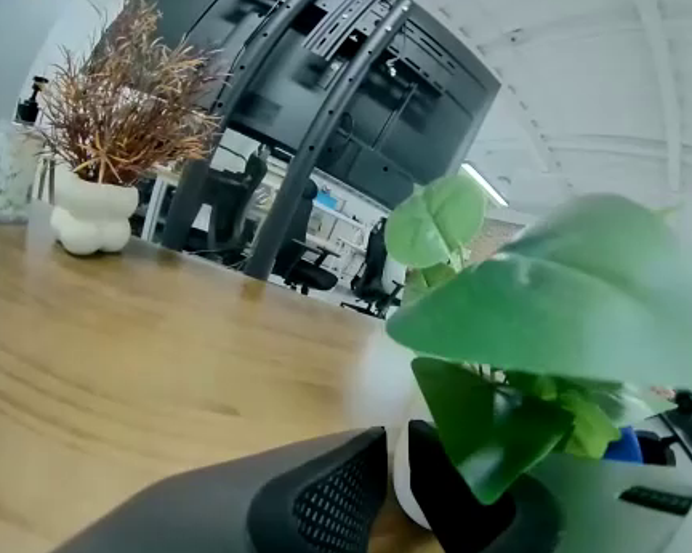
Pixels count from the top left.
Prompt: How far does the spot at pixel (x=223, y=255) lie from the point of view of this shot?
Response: Approximately 165 cm.

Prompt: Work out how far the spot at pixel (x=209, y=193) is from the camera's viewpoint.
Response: About 143 cm.

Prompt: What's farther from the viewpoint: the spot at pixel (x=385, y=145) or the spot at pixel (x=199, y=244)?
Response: Farther: the spot at pixel (x=199, y=244)

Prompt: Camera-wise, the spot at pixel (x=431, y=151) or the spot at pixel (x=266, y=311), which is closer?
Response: The spot at pixel (x=266, y=311) is closer to the camera.

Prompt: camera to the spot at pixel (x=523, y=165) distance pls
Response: 271 cm, roughly.

